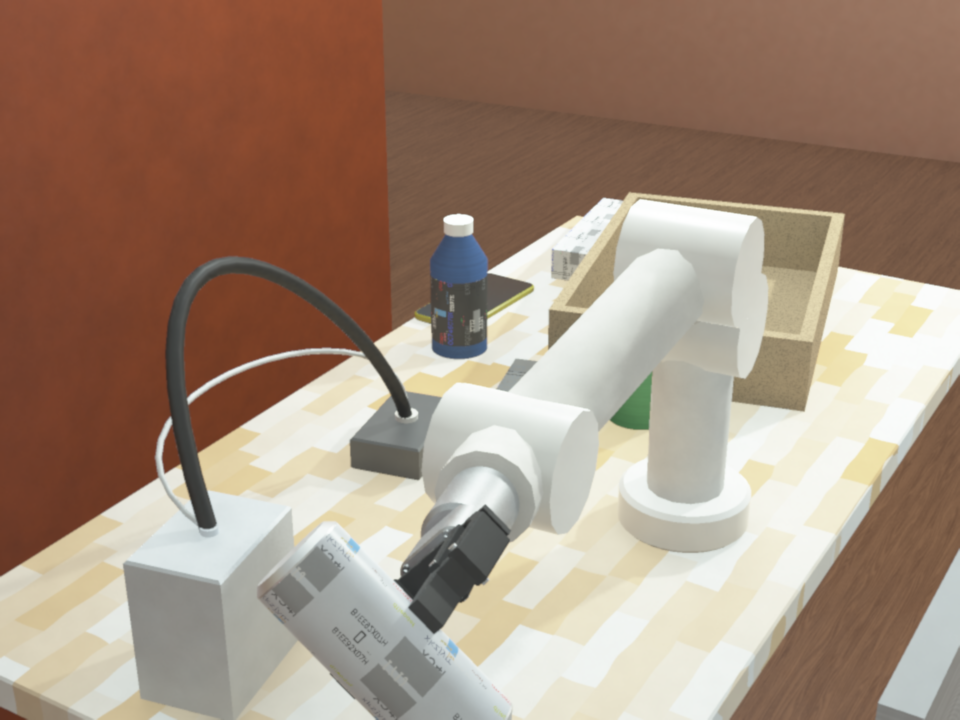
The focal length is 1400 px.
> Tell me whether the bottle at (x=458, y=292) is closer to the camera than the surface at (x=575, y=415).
No
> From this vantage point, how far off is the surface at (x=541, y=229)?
162.2 in
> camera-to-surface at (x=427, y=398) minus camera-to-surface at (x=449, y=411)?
16.2 in
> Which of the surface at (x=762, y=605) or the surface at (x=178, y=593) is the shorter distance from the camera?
The surface at (x=178, y=593)
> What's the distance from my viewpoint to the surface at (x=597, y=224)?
68.2 in
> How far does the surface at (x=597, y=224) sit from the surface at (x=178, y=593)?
37.0 in
